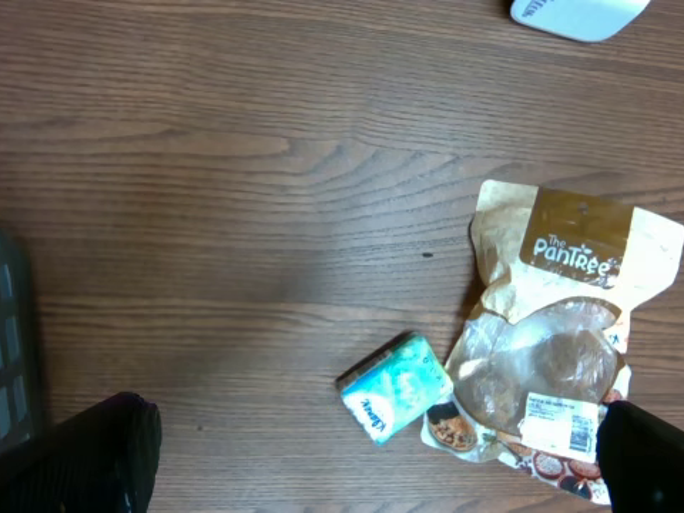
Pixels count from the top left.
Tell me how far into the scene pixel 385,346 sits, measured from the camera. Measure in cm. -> 36.6 centimetres.
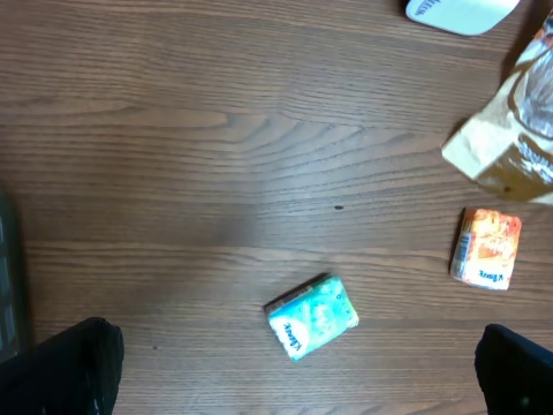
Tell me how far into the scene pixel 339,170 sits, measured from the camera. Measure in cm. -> 36.5 centimetres.
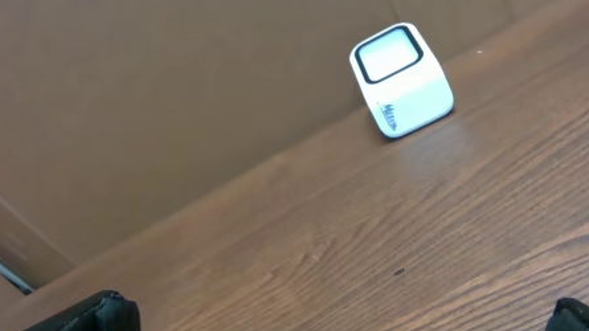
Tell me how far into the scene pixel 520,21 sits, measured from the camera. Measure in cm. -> 56.8 centimetres.
